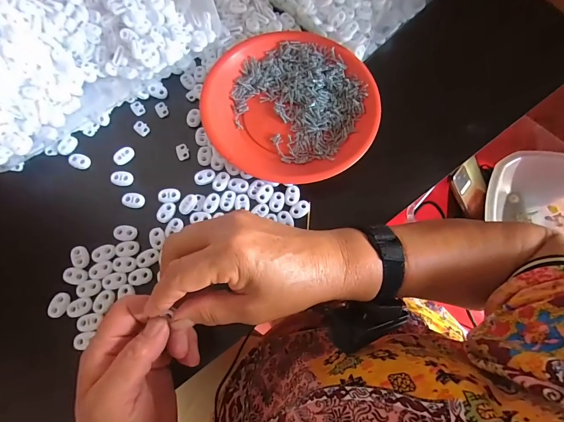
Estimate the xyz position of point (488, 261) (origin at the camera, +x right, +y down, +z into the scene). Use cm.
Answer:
(16.7, 4.1, 25.4)

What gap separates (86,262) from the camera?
314 mm

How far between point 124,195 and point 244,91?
0.180 m

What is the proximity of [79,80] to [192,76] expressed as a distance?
0.124 m

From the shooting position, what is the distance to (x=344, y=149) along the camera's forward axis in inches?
13.63

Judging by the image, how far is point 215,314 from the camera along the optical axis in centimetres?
21.4

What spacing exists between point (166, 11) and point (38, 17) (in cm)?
13.4

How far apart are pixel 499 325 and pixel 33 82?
19.38 inches

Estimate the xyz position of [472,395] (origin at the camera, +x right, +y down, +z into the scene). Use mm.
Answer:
(105, 102, 173)

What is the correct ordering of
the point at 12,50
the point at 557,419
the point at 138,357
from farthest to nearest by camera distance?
1. the point at 12,50
2. the point at 138,357
3. the point at 557,419

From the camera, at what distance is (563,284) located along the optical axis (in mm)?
213

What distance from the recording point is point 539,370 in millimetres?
168

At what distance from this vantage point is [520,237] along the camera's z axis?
0.260m

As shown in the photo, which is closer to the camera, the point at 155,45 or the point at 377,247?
the point at 377,247

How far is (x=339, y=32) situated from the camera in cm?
38.8

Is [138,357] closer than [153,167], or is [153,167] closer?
[138,357]

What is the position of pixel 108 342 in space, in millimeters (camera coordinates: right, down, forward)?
(-116, 88, 213)

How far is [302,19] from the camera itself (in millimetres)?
400

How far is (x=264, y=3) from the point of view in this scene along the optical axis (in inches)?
16.03

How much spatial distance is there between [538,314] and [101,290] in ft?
1.173

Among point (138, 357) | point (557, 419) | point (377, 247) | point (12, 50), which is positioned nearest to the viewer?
point (557, 419)

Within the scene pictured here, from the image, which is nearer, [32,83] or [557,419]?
[557,419]

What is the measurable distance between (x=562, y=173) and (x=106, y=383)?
696mm
